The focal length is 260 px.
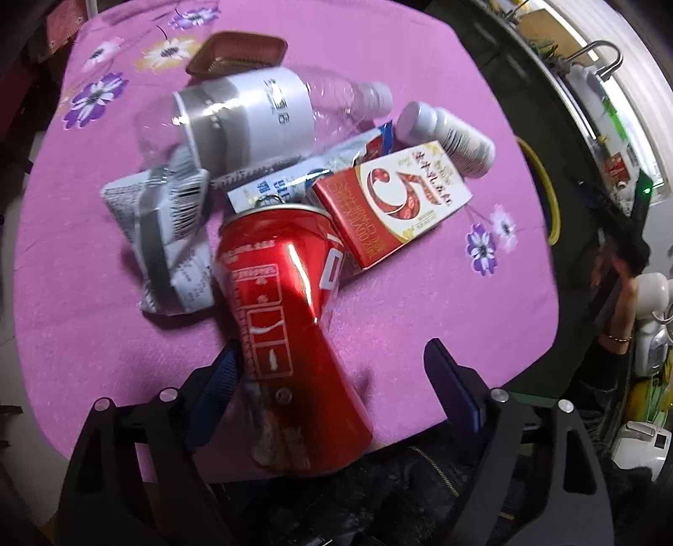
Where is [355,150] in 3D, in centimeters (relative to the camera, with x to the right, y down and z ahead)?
(1.3, -7.8, 14.7)

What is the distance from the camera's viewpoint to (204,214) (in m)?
0.099

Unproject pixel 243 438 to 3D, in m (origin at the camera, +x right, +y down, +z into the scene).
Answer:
(-0.055, 0.099, 0.127)

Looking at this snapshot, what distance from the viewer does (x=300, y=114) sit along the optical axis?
0.381 ft

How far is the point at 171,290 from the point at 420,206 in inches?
5.49

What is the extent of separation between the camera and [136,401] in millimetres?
108

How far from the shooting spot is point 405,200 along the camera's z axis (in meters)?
0.143

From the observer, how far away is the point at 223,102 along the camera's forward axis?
0.094 metres

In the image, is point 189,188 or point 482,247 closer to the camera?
point 189,188

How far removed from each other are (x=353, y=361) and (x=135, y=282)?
0.144 metres

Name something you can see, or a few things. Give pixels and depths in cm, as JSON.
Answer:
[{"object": "crushed red can", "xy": [286, 319], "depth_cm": 8.1}, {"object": "pink flowered tablecloth", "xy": [421, 303], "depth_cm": 17.9}]

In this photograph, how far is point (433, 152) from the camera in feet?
0.524

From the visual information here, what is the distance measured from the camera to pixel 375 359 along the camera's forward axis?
0.532 feet

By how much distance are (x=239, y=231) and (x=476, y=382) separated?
10.0 cm

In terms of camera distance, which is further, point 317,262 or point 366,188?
point 366,188

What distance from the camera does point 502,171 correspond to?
0.819ft

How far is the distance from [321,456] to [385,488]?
0.436 feet

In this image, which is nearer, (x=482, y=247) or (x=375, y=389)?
(x=375, y=389)
